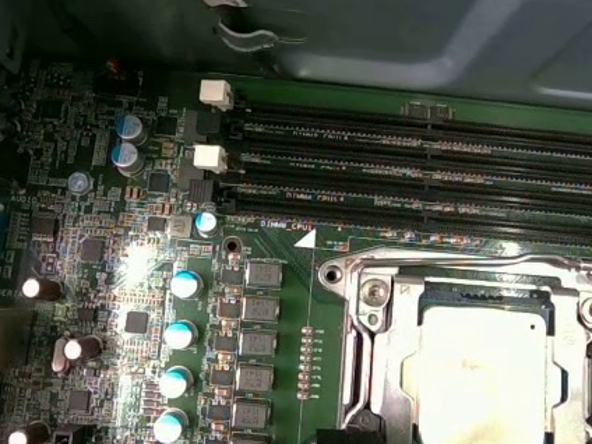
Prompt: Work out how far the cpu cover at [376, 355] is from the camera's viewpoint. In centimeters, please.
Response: Estimated at 16.5 centimeters.

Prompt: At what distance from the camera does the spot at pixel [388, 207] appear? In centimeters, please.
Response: 17.7 centimeters from the camera.

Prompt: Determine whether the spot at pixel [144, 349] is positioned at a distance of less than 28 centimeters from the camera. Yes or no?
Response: yes

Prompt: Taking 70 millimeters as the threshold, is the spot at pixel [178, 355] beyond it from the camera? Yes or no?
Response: yes

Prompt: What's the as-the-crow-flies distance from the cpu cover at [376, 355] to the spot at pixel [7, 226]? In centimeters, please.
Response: Best guess: 12.0 centimeters.

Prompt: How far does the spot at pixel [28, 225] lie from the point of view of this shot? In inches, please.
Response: The depth is 6.8 inches.

